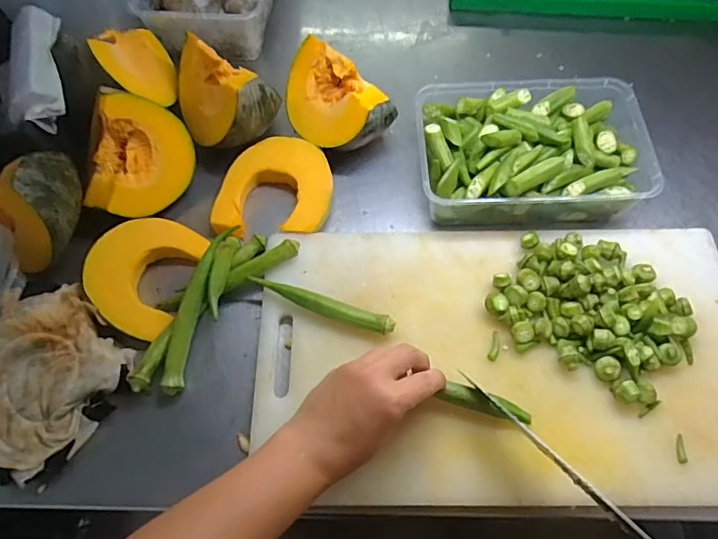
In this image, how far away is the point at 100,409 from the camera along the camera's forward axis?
0.46 m

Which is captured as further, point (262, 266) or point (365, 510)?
point (262, 266)

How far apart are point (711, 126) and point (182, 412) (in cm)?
64.9

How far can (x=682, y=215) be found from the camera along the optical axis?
0.55 metres

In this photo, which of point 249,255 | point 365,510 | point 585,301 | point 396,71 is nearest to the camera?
point 365,510

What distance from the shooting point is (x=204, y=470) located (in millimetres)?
447

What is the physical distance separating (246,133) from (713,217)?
49.4 cm

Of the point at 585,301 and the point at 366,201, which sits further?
the point at 366,201

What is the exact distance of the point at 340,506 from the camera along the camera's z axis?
40.7 cm

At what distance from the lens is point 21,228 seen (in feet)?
1.59

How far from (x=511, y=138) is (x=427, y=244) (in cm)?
12.9

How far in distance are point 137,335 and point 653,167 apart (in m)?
0.52

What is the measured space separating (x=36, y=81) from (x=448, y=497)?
1.757 ft

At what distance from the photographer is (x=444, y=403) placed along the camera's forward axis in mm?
448

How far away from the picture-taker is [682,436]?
43.1 cm

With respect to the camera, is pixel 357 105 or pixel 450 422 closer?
pixel 450 422

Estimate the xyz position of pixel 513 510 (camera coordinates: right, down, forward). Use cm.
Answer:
(12.5, 19.5, 42.1)

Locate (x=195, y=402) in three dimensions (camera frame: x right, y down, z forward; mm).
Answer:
(-148, 120, 471)

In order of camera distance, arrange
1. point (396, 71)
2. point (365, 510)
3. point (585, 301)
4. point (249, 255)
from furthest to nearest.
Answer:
1. point (396, 71)
2. point (249, 255)
3. point (585, 301)
4. point (365, 510)

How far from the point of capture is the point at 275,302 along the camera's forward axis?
493 mm

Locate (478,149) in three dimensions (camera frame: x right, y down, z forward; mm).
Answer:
(116, -117, 510)

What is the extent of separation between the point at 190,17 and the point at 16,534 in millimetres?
692

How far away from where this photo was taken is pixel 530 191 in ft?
1.63
